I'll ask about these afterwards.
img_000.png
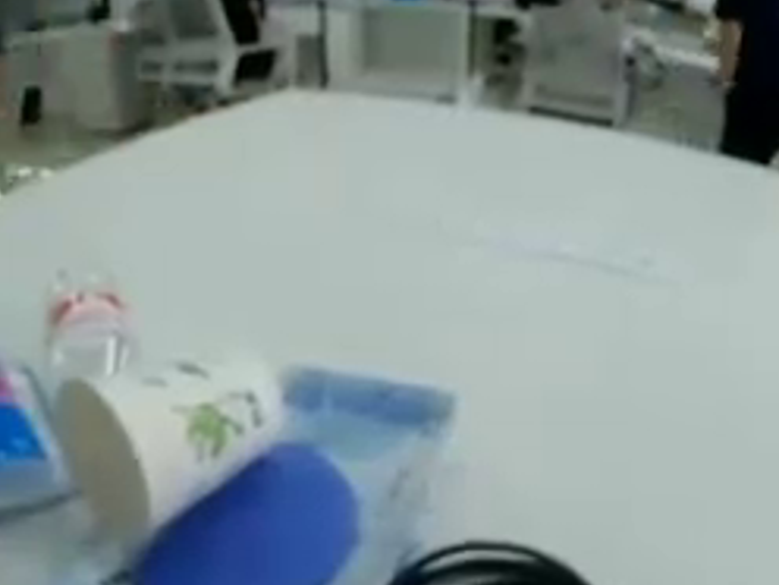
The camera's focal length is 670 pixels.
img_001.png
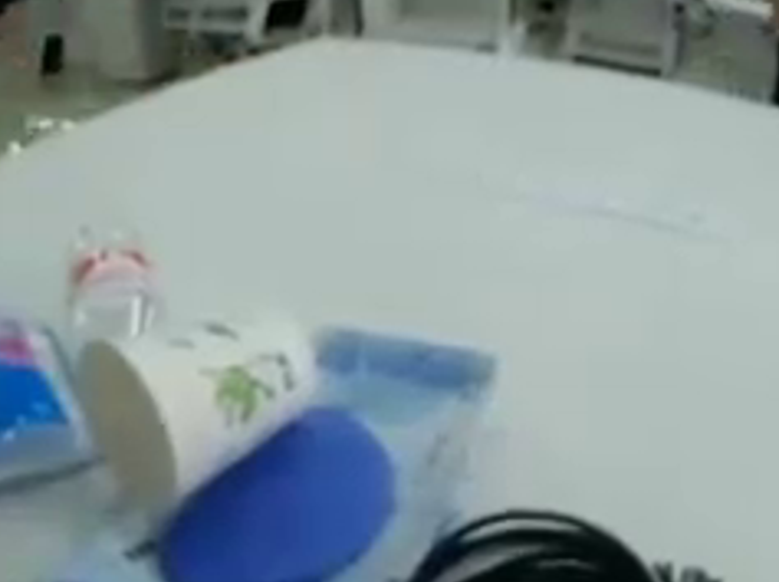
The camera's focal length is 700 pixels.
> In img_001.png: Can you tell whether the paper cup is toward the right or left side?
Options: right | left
left
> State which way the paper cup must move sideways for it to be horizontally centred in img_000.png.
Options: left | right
right
